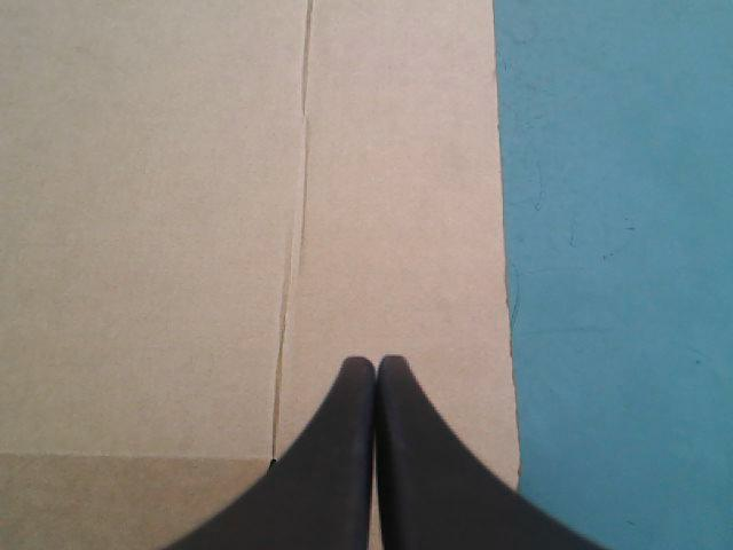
- farther of pixel (556, 450) and pixel (234, 509): Pixel (556, 450)
- pixel (698, 358) / pixel (536, 359) distance: 6.7 cm
- estimated depth of pixel (273, 201): 28.0 cm
- measured depth of pixel (582, 240): 26.5 cm
